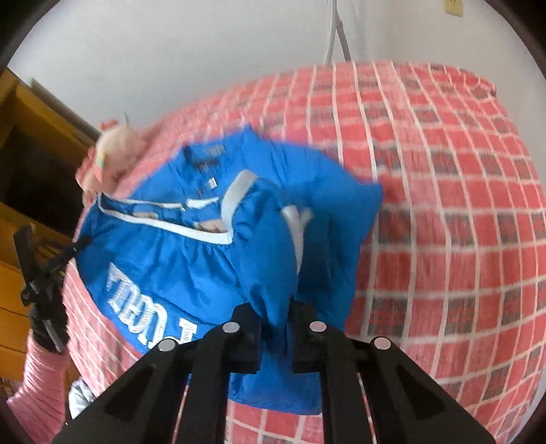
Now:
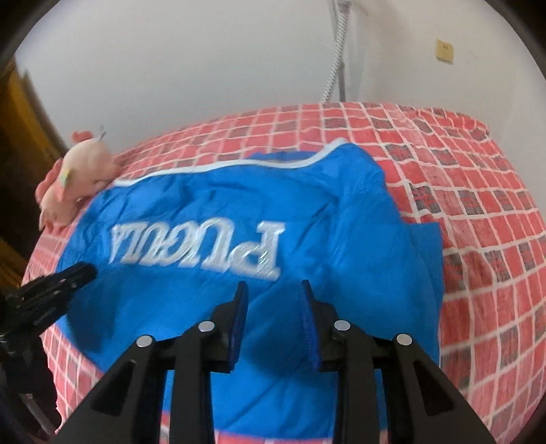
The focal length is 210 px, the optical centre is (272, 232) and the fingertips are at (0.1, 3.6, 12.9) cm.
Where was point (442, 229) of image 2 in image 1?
[397, 186]
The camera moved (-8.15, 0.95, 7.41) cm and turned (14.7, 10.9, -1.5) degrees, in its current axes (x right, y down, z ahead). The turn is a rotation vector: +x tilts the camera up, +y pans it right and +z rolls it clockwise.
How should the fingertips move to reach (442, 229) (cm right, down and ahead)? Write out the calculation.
In image 1: (397, 186)
Lens distortion: too large to triangulate
Depth by eye ~ 17.9 cm
Right of the camera ~ 19.3 cm
Down from the camera ~ -0.4 cm
Offset = (right, down, depth) - fingertips = (19.3, -0.4, 17.9) - (0.1, 3.6, 12.9) = (19.2, -4.0, 5.0) cm
Between the fingers? no
